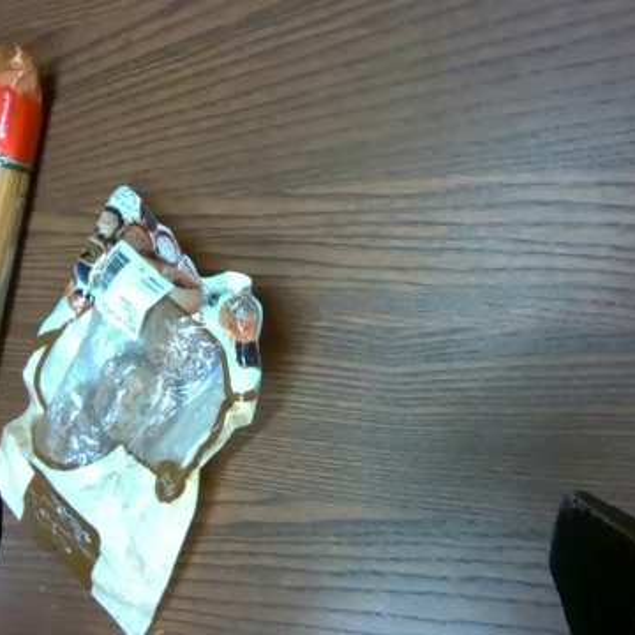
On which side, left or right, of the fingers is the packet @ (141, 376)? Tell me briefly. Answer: The packet @ (141, 376) is positioned to the gripper's left.
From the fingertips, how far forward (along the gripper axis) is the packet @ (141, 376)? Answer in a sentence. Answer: The approach depth from the fingertips to the packet @ (141, 376) is about 19.2 cm.
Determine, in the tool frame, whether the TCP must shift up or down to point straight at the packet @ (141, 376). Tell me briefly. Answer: It's down.
